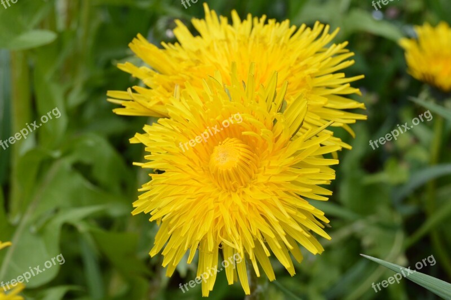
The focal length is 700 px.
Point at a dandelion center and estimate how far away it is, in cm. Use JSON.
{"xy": [232, 164], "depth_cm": 12.0}
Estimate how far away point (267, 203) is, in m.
0.119
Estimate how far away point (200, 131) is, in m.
0.124
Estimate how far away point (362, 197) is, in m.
0.197
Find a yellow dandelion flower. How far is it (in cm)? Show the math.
Pixel: (243, 51)
Edges: (119, 64), (362, 75)
Size in pixels = √((362 − 119)² + (75 − 64)²) = 243 px
Real size ≈ 4.6 cm
Distance from the camera = focal length × real size ÷ size in pixels = 700 × 4.6 ÷ 243 = 13.3 cm
